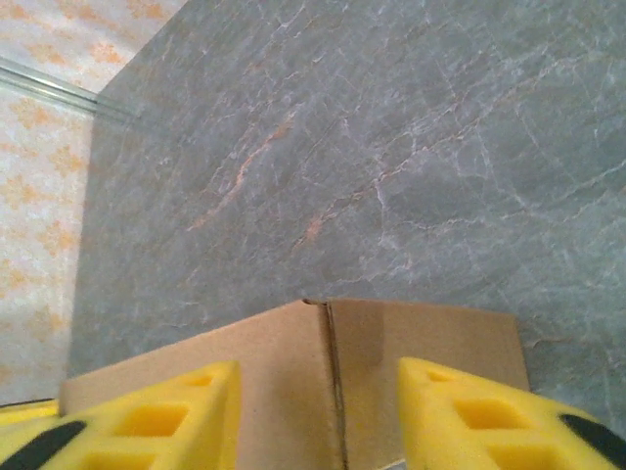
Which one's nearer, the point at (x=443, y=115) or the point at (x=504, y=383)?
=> The point at (x=504, y=383).
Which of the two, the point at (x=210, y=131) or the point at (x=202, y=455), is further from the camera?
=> The point at (x=210, y=131).
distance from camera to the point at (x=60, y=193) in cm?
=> About 66.9 centimetres.
